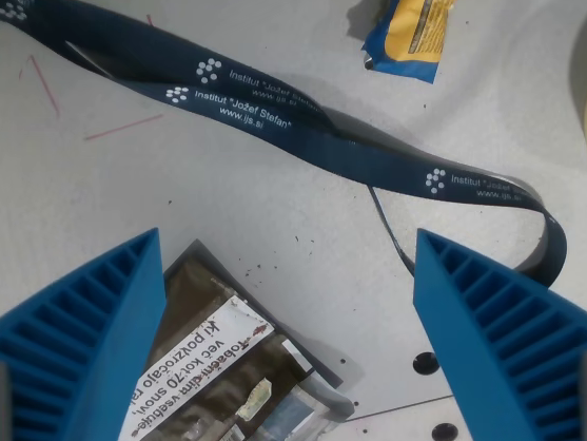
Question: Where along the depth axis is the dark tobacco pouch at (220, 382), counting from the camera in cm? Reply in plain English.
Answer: 40.7 cm or so.

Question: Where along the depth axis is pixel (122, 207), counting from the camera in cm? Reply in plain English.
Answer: 36.8 cm or so.

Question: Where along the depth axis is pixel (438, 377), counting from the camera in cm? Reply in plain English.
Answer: 42.1 cm or so.

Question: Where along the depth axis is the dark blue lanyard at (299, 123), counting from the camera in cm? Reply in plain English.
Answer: 33.7 cm or so.

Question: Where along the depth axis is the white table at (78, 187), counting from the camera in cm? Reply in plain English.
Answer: 36.2 cm or so.

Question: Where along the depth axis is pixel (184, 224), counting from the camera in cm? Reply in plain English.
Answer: 37.3 cm or so.

